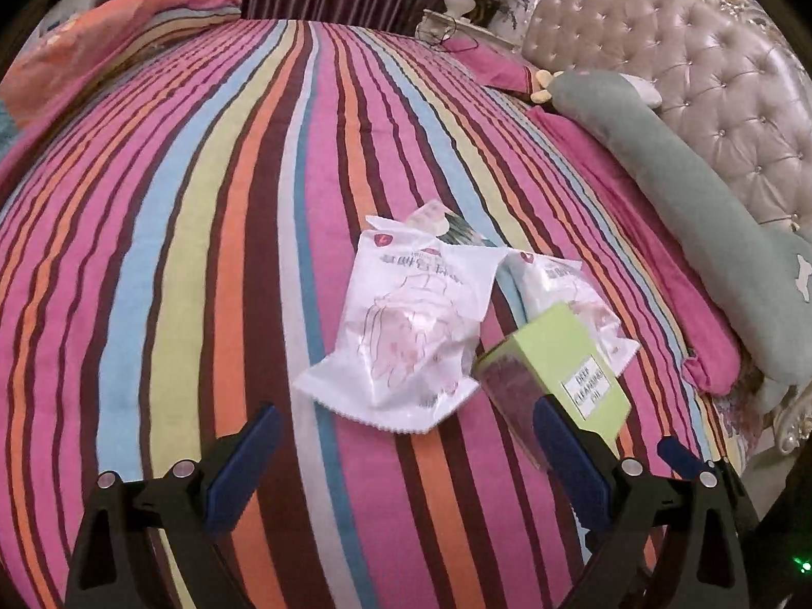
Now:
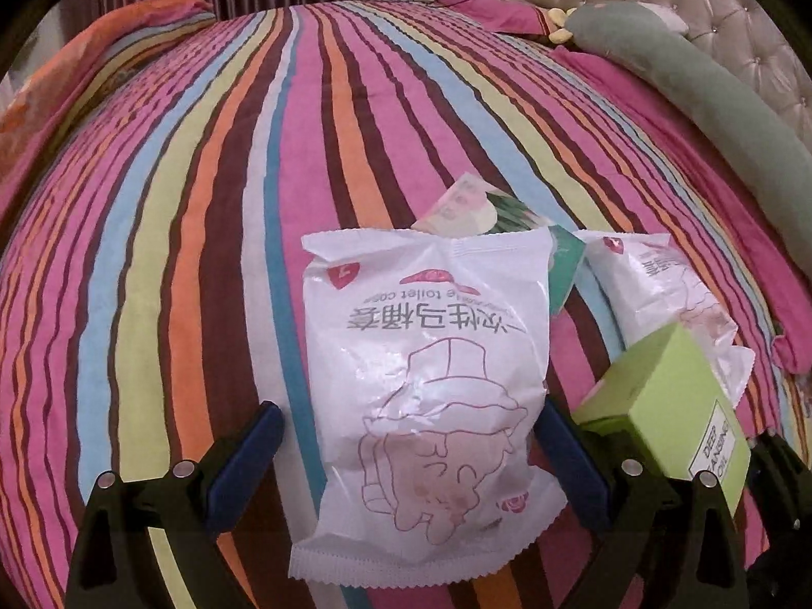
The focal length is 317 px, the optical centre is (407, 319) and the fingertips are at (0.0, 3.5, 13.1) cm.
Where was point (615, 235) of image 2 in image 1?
[532, 253]
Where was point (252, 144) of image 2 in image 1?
[284, 148]
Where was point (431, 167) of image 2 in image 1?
[410, 192]
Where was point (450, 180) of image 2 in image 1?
[421, 203]
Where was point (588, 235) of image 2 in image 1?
[510, 250]
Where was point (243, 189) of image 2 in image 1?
[278, 180]
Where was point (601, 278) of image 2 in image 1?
[516, 279]
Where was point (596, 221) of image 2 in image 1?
[522, 245]
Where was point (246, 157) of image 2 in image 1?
[280, 156]
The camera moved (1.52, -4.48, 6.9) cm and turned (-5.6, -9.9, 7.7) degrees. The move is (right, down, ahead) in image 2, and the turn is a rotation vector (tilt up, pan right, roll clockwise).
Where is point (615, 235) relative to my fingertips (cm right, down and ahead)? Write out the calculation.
In image 1: (532, 253)
Lens distortion: too large to triangulate
Depth ≈ 14.1 cm
Right of the camera ≈ 11.4 cm
Down from the camera ≈ -4.6 cm
Offset = (right, down, depth) − fingertips = (11.4, -4.6, 14.1) − (0.0, 3.5, 13.1) = (11.4, -8.1, 1.0) cm
Would the fingertips close on that exact spot? no
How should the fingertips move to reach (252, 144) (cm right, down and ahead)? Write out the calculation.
In image 1: (284, 148)
Lens distortion: large, but it has little effect on this depth
Corrected for the turn = (284, 148) rotated by (5.6, 9.9, -7.7) degrees = (315, 132)
Shift in x = 315 − 252 = 63 px
Pixels from centre = 315 − 407 = -92 px
Depth = (focal length × move right − pixels from centre × move ahead) / shift = (317 × 1.52 − (-92) × 6.9) / 63 = (481.84 − (-634.8)) / 63 = 1116.64 / 63 = 17.7 cm
Right of the camera ≈ -10.7 cm
Down from the camera ≈ -12.1 cm
Offset = (right, down, depth) − fingertips = (-10.7, -12.1, 17.7) − (0.0, 3.5, 13.1) = (-10.7, -15.6, 4.6) cm
Would the fingertips close on that exact spot? no
